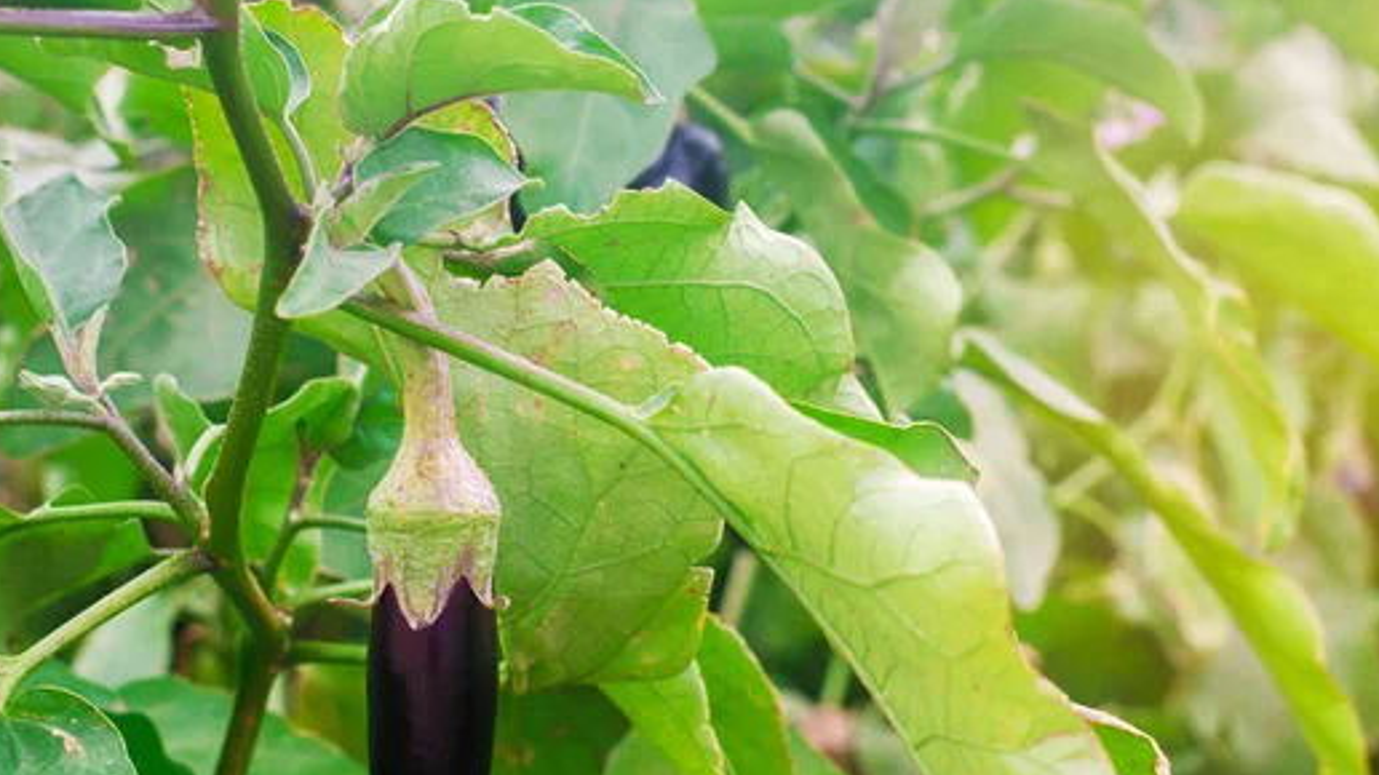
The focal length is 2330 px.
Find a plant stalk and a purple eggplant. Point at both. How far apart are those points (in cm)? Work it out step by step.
Plant stalk: pixel (110, 607), depth ≈ 76.2 cm
Purple eggplant: pixel (431, 717), depth ≈ 74.0 cm
Offset in the image plane ≈ 11.2 cm
Depth offset = 76.2 − 74.0 = 2.2 cm
Total distance = √(offset in the image plane² + depth offset²) = √(11.2² + 2.2²) = 11.4 cm
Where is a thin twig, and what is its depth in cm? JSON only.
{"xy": [89, 25], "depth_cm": 67.4}
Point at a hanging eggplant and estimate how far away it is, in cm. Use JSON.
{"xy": [431, 618], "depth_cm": 72.7}
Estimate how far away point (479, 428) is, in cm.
76.9
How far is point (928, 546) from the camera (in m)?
0.663
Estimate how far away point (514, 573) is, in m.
0.788
